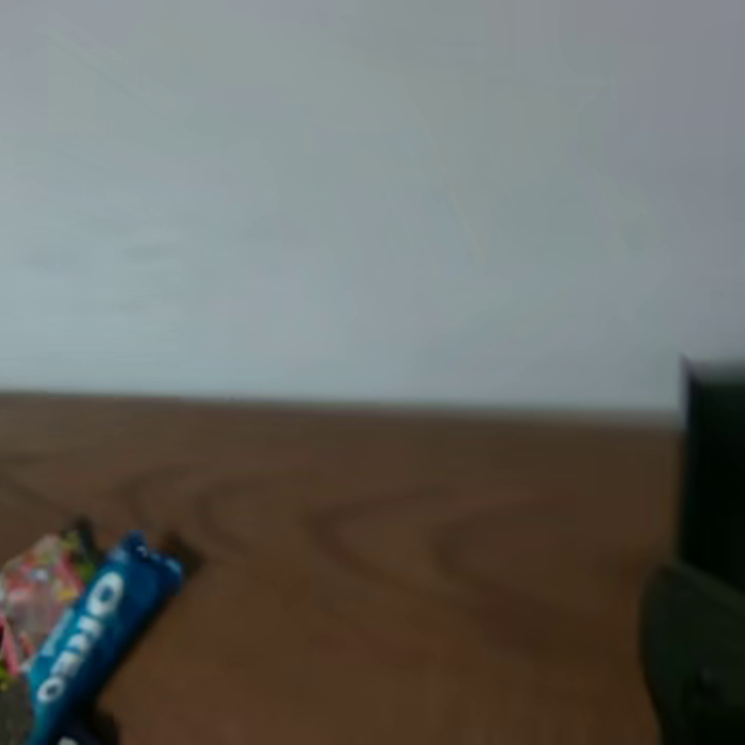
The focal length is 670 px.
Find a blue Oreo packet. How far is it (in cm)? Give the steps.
Location: (135, 582)
Opposite edges: (61, 621), (117, 664)
Size in pixels = √((117 - 61)² + (664 - 621)²) = 71 px
Physical size ≈ 4.7 cm
Depth = focal length × physical size / size in pixels = 670 × 4.7 / 71 = 44.4 cm
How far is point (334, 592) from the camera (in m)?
0.425
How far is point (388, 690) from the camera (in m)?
0.367
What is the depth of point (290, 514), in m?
0.486
